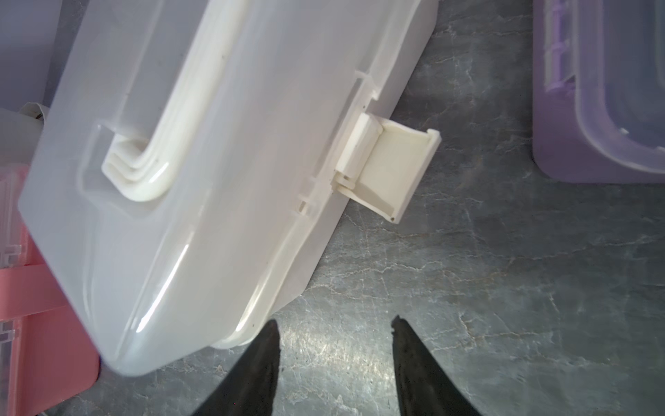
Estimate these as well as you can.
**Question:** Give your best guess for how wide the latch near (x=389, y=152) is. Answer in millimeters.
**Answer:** Maybe 41 mm.

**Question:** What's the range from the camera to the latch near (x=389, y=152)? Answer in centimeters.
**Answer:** About 12.6 cm from the camera.

